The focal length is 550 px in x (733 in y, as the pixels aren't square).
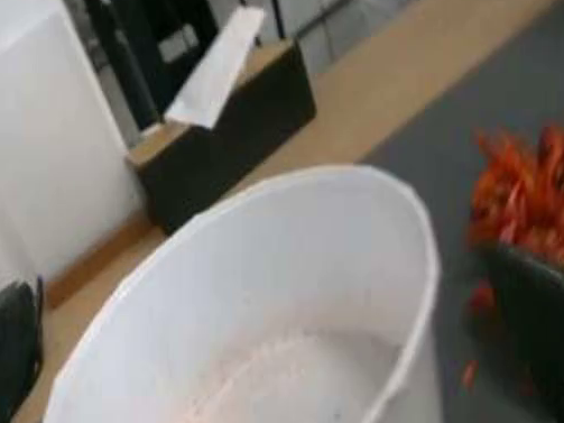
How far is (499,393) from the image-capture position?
0.31m

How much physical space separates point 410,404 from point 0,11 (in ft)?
1.92

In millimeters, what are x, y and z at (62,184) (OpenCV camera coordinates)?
(-290, -27, 689)

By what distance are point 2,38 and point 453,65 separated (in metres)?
0.52

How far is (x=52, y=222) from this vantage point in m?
0.70

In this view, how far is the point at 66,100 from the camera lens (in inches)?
26.02

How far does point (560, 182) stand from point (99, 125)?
20.67 inches

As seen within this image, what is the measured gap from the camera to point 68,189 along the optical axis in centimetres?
69.3

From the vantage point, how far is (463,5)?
712mm

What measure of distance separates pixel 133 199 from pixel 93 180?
5.8cm

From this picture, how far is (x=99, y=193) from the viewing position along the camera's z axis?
706 millimetres

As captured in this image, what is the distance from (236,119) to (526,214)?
1.277 feet

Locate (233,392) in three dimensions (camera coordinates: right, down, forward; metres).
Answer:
(-0.034, 0.095, 0.379)

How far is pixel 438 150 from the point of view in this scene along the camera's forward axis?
1.642 feet

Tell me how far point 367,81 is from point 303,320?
33.6 cm

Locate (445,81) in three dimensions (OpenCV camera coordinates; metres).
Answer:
(0.166, -0.100, 0.591)

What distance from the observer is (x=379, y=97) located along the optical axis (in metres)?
0.63

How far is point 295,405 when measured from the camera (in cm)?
35.0
